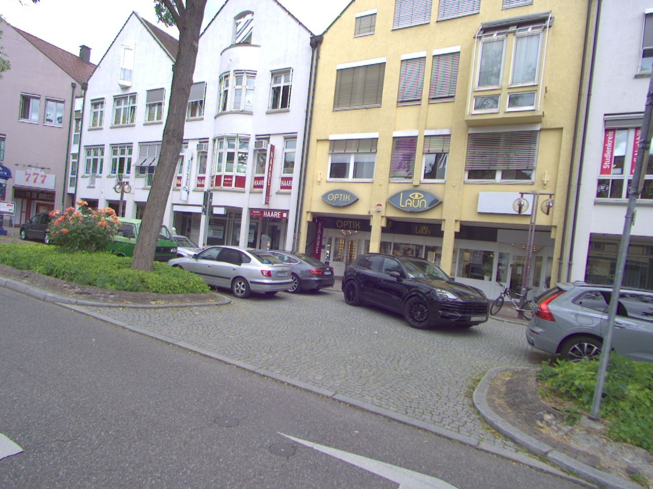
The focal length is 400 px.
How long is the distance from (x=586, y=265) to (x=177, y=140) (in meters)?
14.0

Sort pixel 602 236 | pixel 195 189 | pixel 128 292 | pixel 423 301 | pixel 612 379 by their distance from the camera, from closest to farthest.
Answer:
pixel 612 379
pixel 128 292
pixel 423 301
pixel 602 236
pixel 195 189

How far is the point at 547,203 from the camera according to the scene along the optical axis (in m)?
13.4

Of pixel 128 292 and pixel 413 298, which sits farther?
pixel 413 298

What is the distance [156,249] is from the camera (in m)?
9.56

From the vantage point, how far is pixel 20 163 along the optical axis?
106ft

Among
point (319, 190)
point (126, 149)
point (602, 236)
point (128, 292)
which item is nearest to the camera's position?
point (128, 292)

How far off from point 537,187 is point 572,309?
30.3ft

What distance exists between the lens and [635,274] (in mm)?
20056

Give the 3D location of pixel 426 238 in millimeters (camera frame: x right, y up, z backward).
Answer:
(4855, 261, -19856)

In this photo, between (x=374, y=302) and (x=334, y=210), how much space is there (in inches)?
340

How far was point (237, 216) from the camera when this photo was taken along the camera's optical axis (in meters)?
27.0

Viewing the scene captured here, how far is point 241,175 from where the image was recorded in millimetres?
22351

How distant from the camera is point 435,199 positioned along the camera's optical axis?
17.2 metres

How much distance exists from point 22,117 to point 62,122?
10.4 ft

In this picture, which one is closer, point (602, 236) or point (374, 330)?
point (374, 330)

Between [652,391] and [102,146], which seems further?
[102,146]

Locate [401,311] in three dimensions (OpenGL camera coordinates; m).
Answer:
(1.98, -1.70, -10.73)

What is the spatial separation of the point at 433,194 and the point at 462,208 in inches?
51.8

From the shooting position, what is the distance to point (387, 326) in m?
9.86

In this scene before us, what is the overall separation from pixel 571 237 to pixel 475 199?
3619 millimetres

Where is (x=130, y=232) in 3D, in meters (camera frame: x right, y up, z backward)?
(-7.24, 0.43, -14.62)

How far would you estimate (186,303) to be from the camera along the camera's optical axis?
8802 mm
